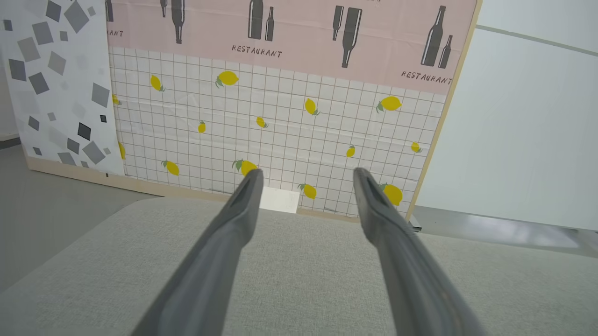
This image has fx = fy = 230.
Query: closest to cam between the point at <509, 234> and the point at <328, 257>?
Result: point at <328, 257>
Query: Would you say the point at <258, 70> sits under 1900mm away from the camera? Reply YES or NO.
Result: YES
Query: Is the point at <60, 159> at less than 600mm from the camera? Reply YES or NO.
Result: NO
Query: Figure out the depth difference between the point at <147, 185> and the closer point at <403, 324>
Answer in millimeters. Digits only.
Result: 998
